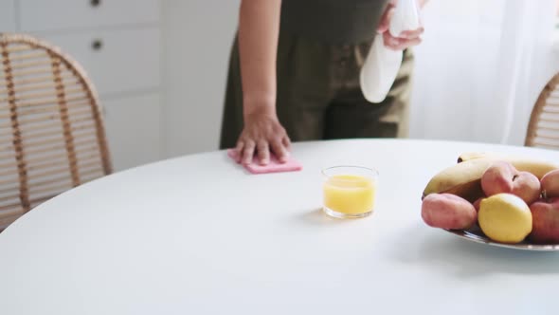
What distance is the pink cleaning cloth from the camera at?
around 2.03 meters
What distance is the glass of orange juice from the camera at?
around 1.82 meters
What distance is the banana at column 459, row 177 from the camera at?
around 1.76 meters
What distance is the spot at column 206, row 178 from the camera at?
around 1.98 meters
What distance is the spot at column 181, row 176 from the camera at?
around 1.99 meters
